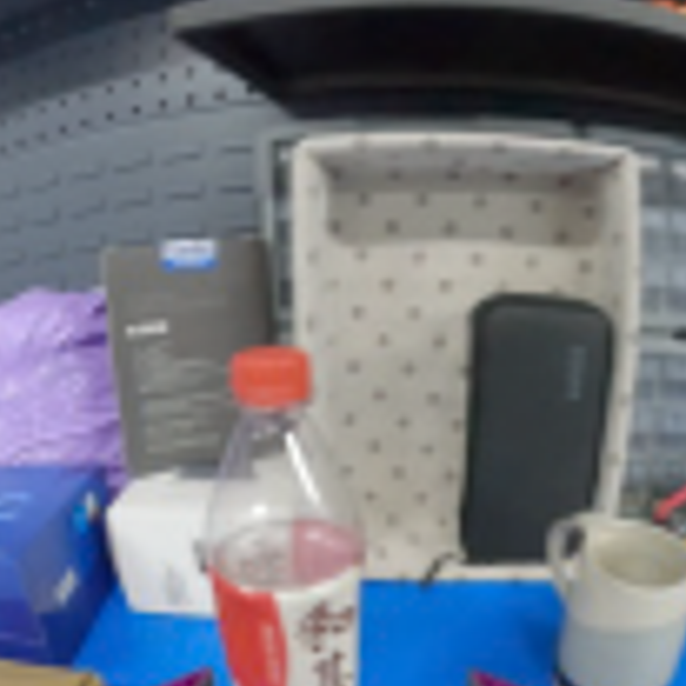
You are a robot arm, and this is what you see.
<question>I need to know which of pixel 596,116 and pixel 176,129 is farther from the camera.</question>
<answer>Pixel 176,129</answer>
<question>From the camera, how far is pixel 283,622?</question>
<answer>8.1 inches</answer>
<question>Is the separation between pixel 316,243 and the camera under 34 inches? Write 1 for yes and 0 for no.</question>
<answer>1</answer>
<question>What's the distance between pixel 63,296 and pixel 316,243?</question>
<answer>10.2 inches</answer>
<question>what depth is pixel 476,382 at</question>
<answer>16.4 inches</answer>
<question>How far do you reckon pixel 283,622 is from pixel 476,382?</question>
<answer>10.1 inches</answer>
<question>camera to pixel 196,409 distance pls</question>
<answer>19.2 inches</answer>
